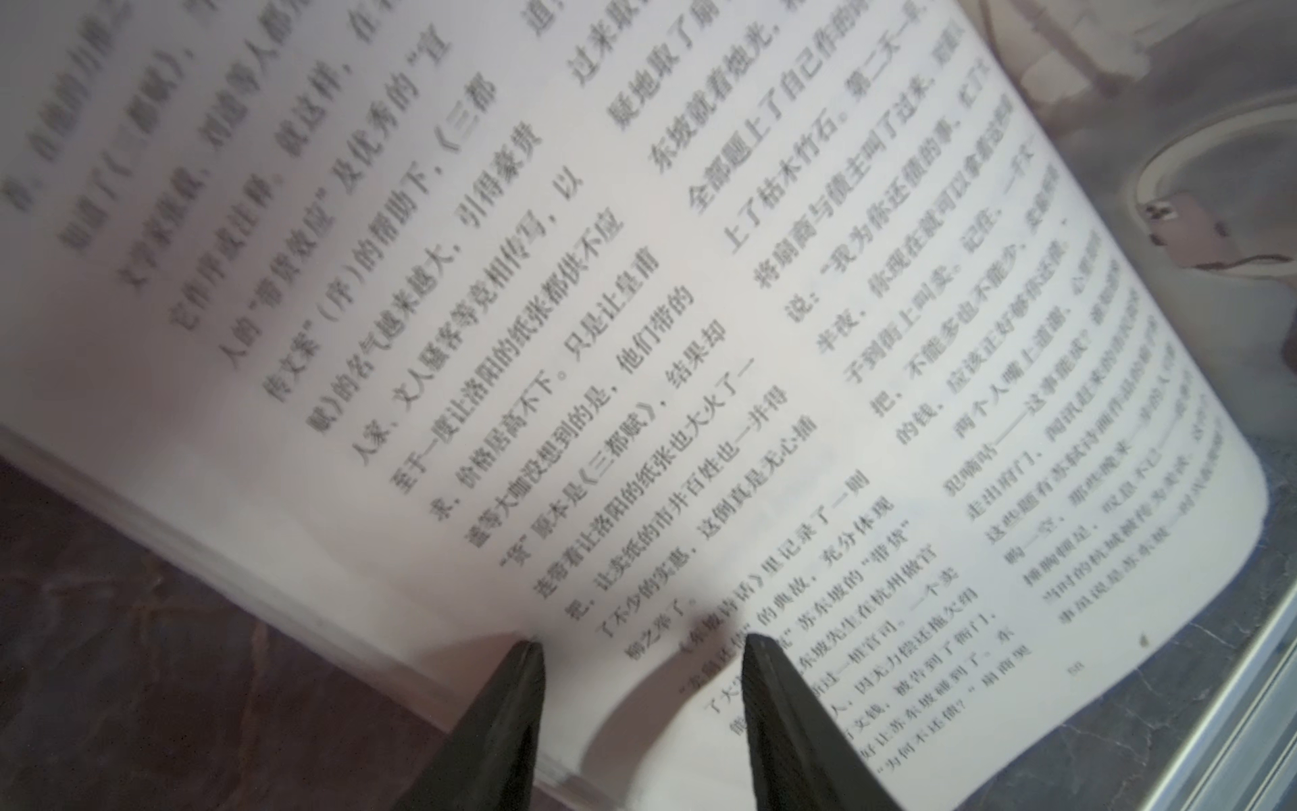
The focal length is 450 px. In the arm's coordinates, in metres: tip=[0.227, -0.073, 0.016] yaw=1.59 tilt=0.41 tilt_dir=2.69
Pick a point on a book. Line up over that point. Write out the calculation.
Book: pixel (623, 330)
Going straight down, the gripper lands at: (641, 649)
Gap right in the image ~ -0.006 m
Gap up in the image ~ 0.064 m
Image right, in the arm's axes = (cos(yaw), sin(yaw)) = (cos(1.59), sin(1.59)) = (-0.019, 1.000)
Image up, in the arm's axes = (-sin(yaw), cos(yaw)) = (-1.000, -0.019)
Move = gap right * image right + gap up * image up = -0.006 * (-0.019, 1.000) + 0.064 * (-1.000, -0.019) = (-0.064, -0.007) m
New position = tip + move = (0.227, -0.073) + (-0.064, -0.007) = (0.163, -0.080) m
Distance to move = sqrt((-0.064)**2 + (-0.007)**2) = 0.064 m
Lined up before moving (within 0.02 m)? 0.064 >= 0.02, so no
